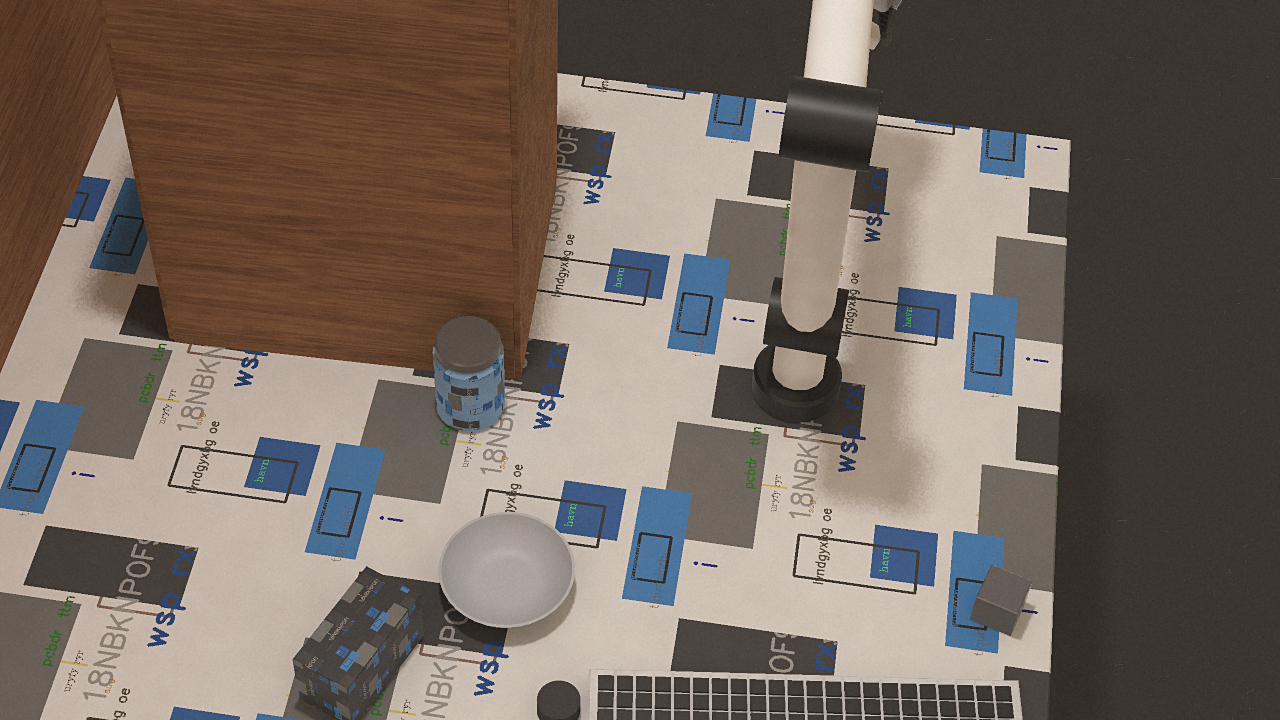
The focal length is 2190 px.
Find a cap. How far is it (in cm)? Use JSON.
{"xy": [558, 701], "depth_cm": 216.9}
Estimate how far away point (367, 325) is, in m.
2.39
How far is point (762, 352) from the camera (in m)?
2.43
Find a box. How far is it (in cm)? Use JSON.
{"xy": [359, 646], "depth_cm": 213.4}
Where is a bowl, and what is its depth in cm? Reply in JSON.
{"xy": [506, 569], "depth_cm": 228.3}
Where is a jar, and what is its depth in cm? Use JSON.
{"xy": [469, 373], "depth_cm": 231.2}
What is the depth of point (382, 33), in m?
2.04
